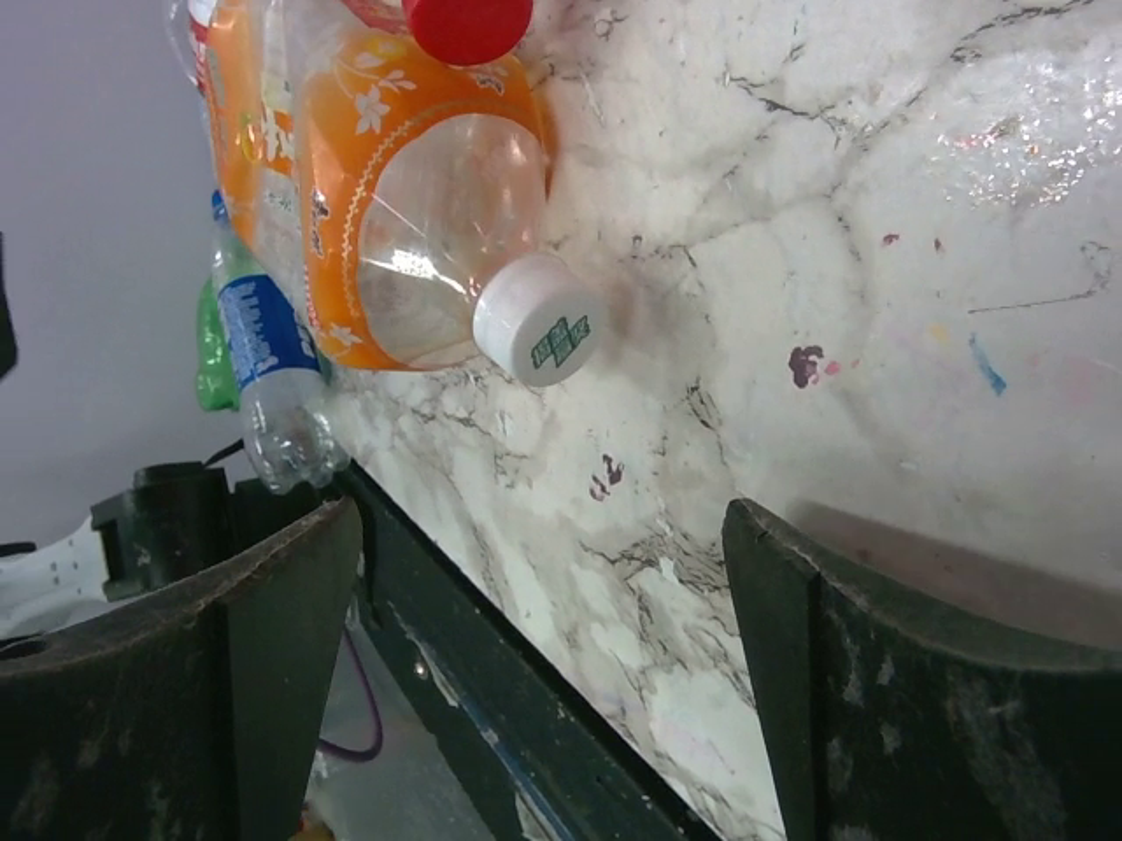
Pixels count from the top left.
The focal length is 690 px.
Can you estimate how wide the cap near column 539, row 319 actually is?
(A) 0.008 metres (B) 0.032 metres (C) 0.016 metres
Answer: B
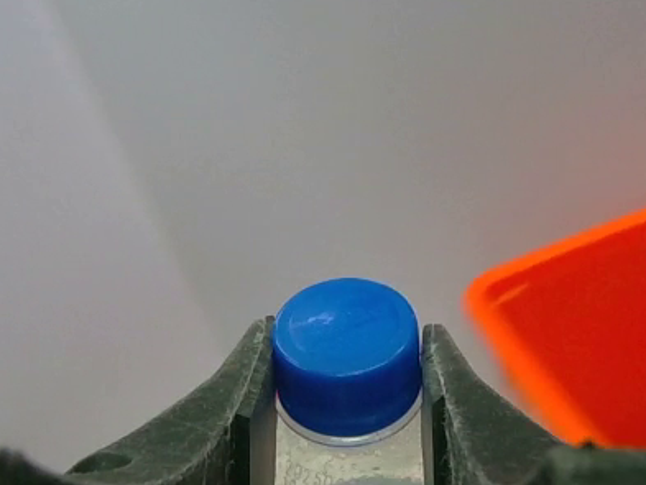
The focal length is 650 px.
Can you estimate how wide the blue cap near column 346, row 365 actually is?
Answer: 0.029 metres
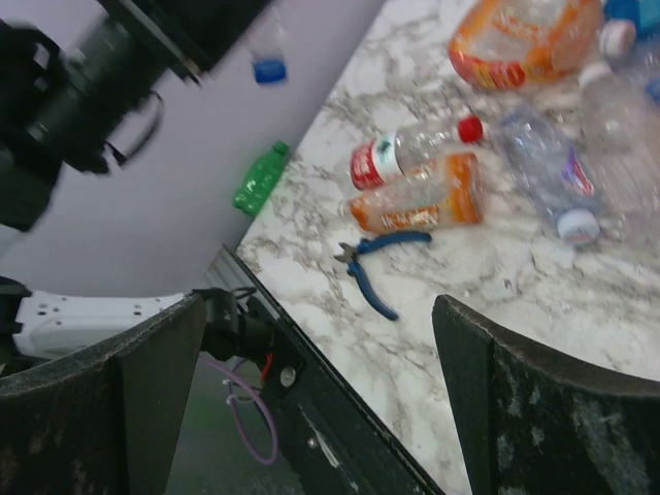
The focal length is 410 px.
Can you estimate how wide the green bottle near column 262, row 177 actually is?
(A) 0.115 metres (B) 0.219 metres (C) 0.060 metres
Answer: C
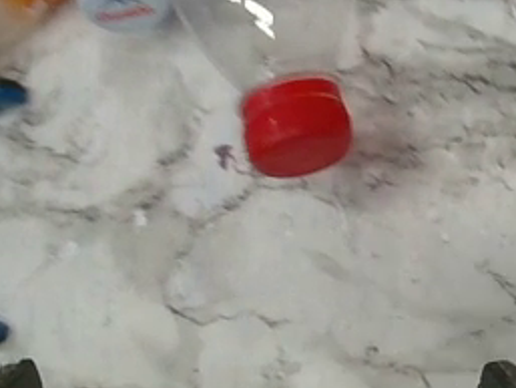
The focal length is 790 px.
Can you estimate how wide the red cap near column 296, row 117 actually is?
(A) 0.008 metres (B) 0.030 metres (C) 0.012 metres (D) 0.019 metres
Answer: B
